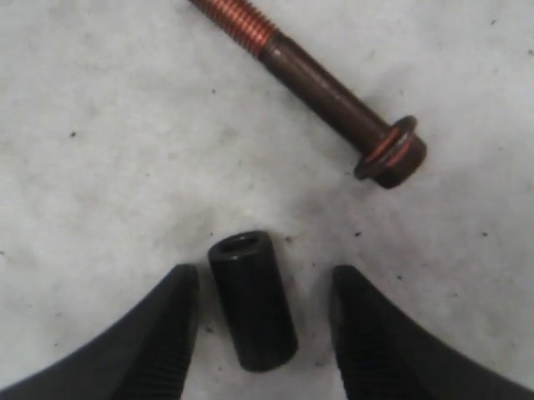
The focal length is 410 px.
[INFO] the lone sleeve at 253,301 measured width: 1.8 centimetres
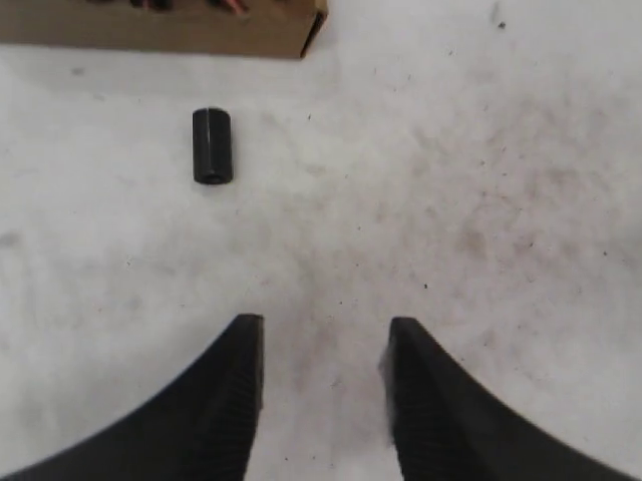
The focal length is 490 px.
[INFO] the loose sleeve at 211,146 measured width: 1.7 centimetres
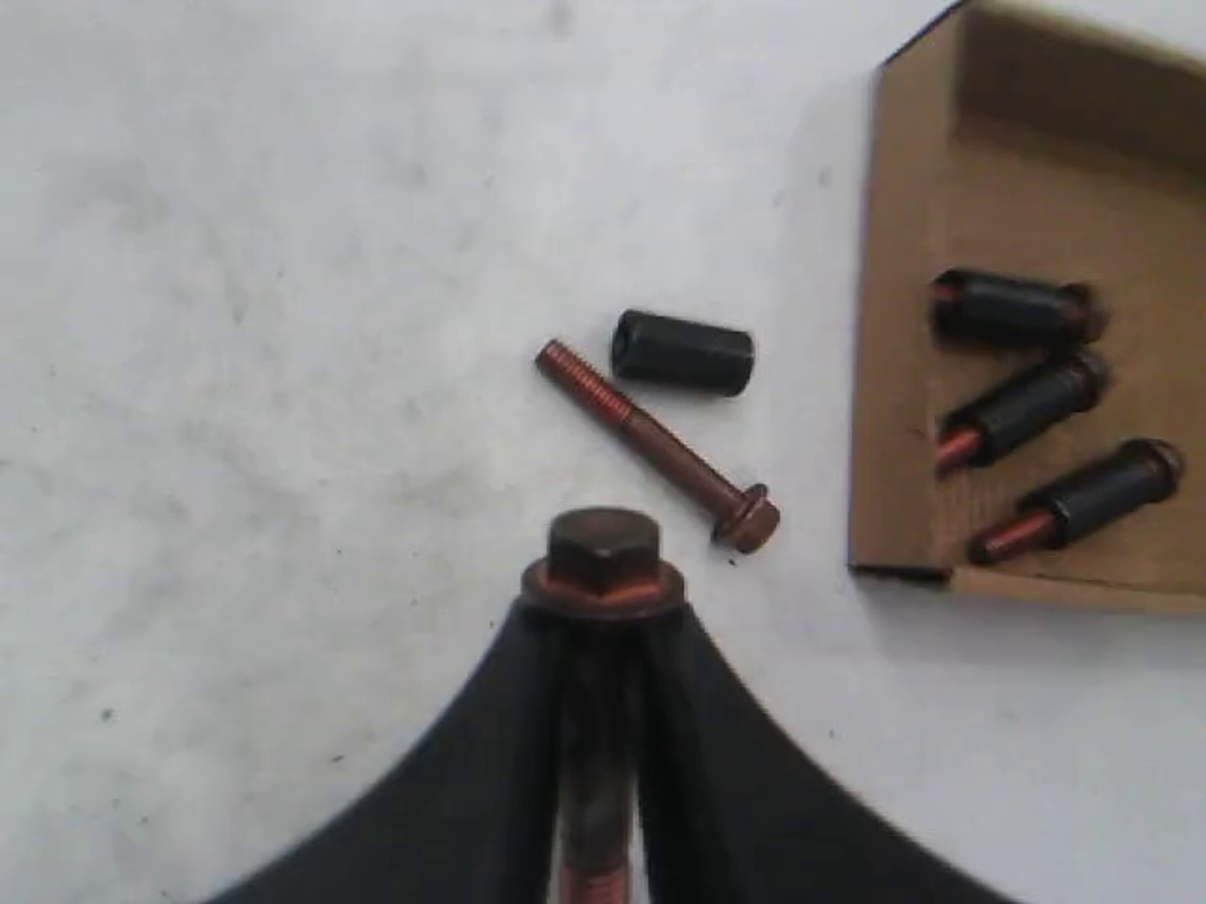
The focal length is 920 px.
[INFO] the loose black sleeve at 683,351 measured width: 1.7 centimetres
